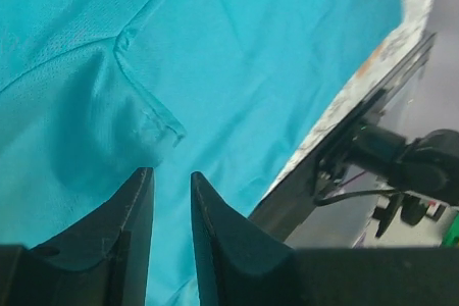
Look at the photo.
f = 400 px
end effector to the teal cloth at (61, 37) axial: 5.1 centimetres
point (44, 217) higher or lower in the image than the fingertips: lower
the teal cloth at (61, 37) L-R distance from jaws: left by 4.4 centimetres
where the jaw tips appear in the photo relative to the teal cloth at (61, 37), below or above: below
